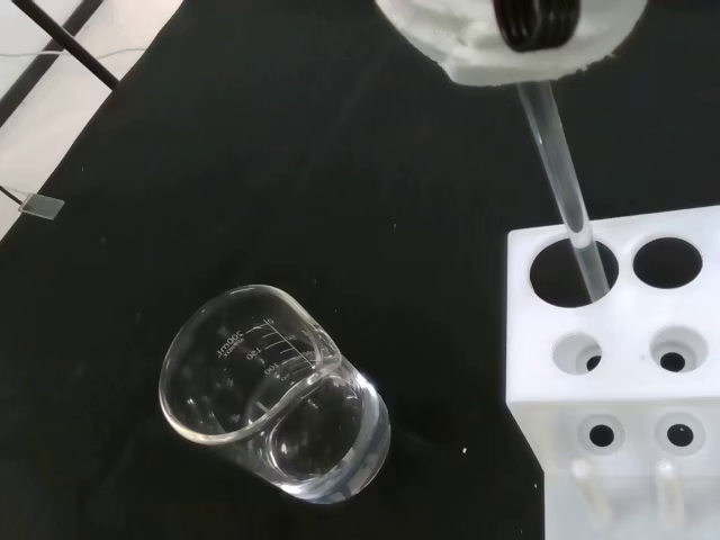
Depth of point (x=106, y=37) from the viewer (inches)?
86.8 inches

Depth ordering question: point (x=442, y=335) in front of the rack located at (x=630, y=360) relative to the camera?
no

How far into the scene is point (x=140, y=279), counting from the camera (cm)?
46.3 centimeters

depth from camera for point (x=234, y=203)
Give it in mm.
469 millimeters

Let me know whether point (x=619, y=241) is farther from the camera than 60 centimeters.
no

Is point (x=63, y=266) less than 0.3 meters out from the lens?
no

